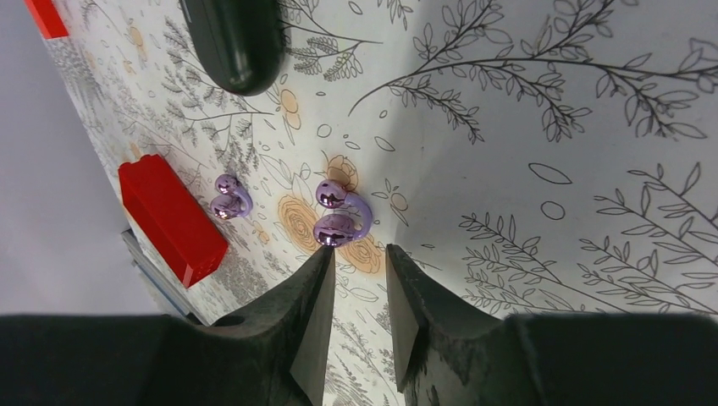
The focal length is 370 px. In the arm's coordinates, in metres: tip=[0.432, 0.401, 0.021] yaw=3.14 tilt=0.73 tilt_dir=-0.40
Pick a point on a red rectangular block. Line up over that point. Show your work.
Red rectangular block: pixel (190, 244)
Where the gripper would land: (381, 234)
Offset right in the picture ≈ -0.163 m
Offset up in the picture ≈ -0.079 m
Picture right, in the arm's axes = (cos(yaw), sin(yaw)) = (cos(3.14), sin(3.14)) = (-1.000, 0.002)
Picture up, in the arm's axes = (-sin(yaw), cos(yaw)) = (-0.002, -1.000)
Move = offset right × picture right + offset up × picture up = -0.163 × (-1.000, 0.002) + (-0.079) × (-0.002, -1.000) = (0.163, 0.079) m
Goal = tip + move = (0.432, 0.401) + (0.163, 0.079) = (0.595, 0.480) m
Length of the move = √(0.163² + 0.079²) = 0.181 m
Lined up to begin with (within 0.02 m)? 0.181 ≥ 0.02, so no
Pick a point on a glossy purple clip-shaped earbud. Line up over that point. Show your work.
Glossy purple clip-shaped earbud: pixel (225, 206)
Where the gripper would land: (381, 234)
Offset right in the picture ≈ -0.113 m
Offset up in the picture ≈ -0.029 m (measured in the arm's xy plane; from this camera angle, the point appears above the landing spot)
Picture right, in the arm's axes = (cos(yaw), sin(yaw)) = (cos(3.14), sin(3.14)) = (-1.000, 0.002)
Picture up, in the arm's axes = (-sin(yaw), cos(yaw)) = (-0.002, -1.000)
Move = offset right × picture right + offset up × picture up = -0.113 × (-1.000, 0.002) + (-0.029) × (-0.002, -1.000) = (0.113, 0.029) m
Goal = tip + move = (0.432, 0.401) + (0.113, 0.029) = (0.545, 0.430) m
Length of the move = √(0.113² + 0.029²) = 0.117 m
Lined up to begin with (within 0.02 m)? 0.117 ≥ 0.02, so no
